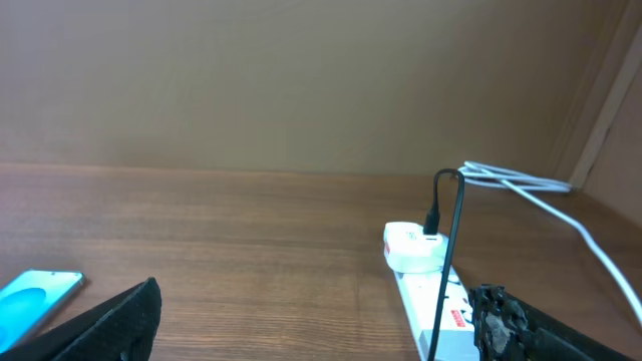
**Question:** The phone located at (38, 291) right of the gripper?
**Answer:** No

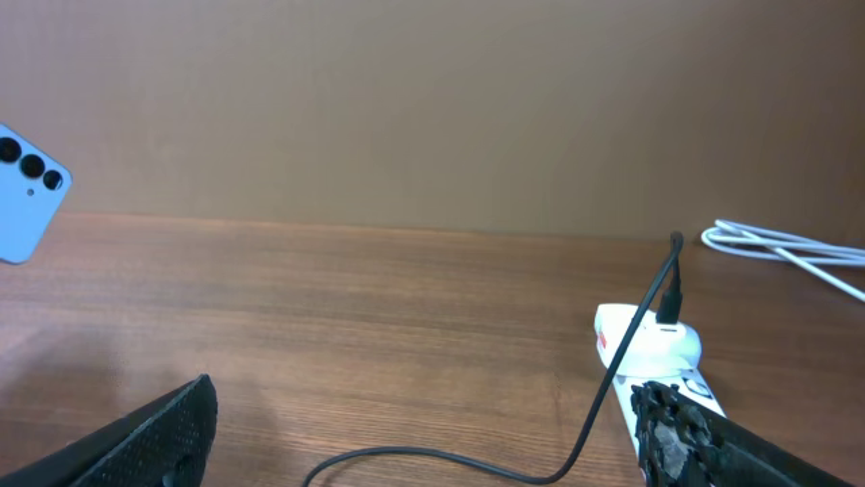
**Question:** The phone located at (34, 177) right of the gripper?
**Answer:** No

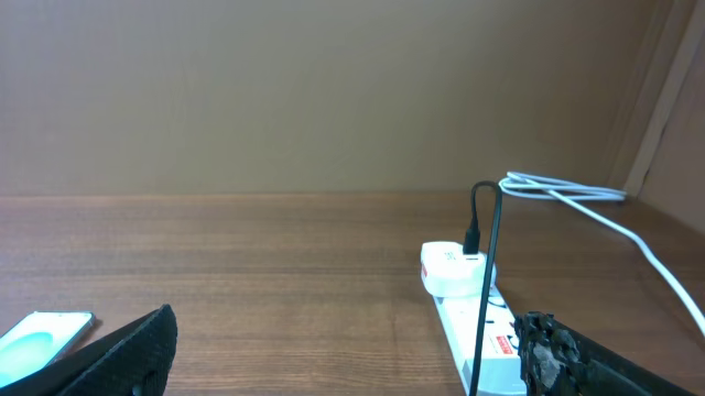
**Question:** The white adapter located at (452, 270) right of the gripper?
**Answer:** Yes

